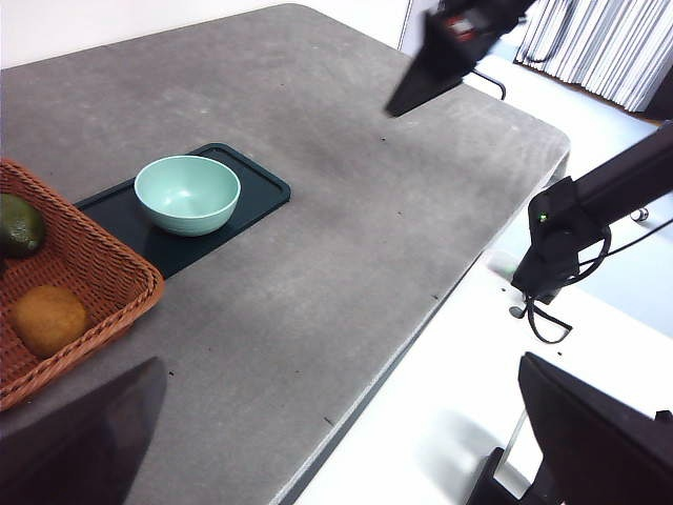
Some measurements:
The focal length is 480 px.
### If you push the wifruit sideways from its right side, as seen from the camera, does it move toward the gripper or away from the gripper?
Away from the gripper.

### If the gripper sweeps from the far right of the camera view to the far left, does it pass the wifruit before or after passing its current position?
After.

